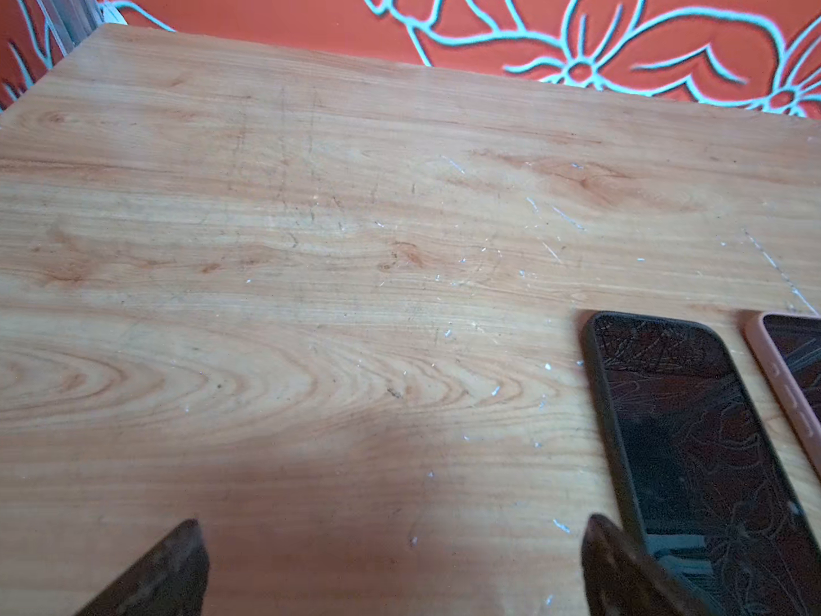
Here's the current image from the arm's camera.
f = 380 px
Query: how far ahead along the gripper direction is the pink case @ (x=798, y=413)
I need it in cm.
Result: 8.4 centimeters
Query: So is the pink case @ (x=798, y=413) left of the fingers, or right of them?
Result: Right
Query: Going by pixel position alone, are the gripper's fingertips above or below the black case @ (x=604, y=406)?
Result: Below
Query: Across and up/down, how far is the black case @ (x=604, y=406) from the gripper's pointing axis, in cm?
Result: Right by 10.4 centimeters and down by 2.7 centimeters
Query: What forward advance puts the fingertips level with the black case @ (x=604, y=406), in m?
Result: 0.081 meters
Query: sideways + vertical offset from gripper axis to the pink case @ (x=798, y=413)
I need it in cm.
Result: Right by 20.4 centimeters and down by 3.5 centimeters
